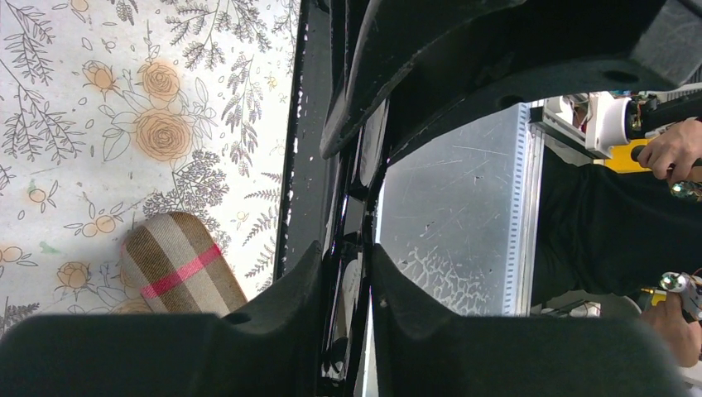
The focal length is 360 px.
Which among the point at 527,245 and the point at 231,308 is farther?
the point at 527,245

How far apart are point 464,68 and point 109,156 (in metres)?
0.26

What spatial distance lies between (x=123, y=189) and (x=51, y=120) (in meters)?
0.06

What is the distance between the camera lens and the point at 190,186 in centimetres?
29.2

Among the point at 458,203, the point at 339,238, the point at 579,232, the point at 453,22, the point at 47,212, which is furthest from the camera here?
the point at 579,232

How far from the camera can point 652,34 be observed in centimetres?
6.6

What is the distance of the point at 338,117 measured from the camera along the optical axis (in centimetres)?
13.7

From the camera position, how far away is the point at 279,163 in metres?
0.34

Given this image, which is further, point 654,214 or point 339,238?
point 654,214

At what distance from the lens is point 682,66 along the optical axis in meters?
0.07

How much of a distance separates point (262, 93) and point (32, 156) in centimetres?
17.5

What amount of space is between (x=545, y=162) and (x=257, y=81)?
80.7 centimetres

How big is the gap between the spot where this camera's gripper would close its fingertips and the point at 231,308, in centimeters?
17.6

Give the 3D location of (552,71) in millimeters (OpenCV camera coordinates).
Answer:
(48, -32, 85)

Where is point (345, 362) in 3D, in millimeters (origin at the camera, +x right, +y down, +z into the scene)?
(-3, 58, 128)

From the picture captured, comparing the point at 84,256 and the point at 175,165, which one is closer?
the point at 84,256

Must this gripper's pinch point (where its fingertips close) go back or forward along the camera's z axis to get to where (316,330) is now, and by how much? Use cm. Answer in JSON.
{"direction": "back", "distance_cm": 4.1}

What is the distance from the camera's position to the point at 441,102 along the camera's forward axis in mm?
118

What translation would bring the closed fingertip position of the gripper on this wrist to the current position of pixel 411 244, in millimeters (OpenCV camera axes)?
(81, 37, 323)

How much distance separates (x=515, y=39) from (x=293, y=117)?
0.28 metres

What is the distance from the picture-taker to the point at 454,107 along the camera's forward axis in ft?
0.38

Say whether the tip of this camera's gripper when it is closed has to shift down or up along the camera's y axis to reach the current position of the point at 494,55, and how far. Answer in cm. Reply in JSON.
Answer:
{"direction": "up", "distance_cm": 5.9}

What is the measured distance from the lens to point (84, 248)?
247 millimetres

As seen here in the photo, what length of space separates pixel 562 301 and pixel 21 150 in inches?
47.91

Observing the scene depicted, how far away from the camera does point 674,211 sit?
0.83m

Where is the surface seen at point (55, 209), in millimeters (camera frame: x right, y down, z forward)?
(-199, 5, 236)

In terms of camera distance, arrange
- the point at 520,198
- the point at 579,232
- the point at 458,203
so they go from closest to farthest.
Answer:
1. the point at 458,203
2. the point at 520,198
3. the point at 579,232
